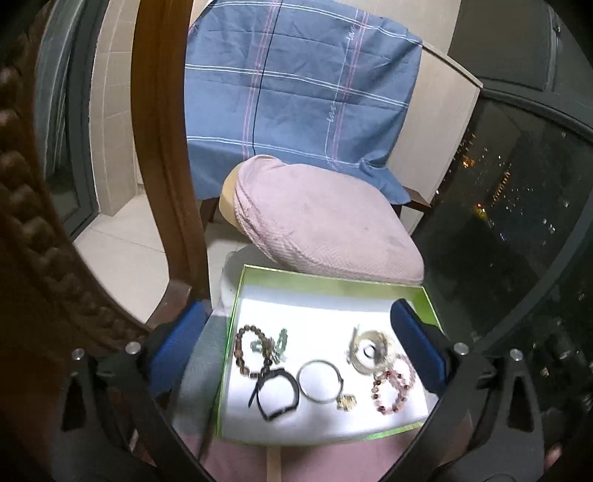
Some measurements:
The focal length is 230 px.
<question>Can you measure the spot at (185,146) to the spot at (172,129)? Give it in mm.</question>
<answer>22 mm.</answer>
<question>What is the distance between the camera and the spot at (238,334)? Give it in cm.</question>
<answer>26.2 cm.</answer>
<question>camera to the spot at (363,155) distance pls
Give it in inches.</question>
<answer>33.8 in.</answer>
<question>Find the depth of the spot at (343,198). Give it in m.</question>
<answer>0.476 m.</answer>
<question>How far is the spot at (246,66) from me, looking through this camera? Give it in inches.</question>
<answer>25.5 in.</answer>
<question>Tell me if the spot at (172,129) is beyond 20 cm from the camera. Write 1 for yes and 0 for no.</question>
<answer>0</answer>
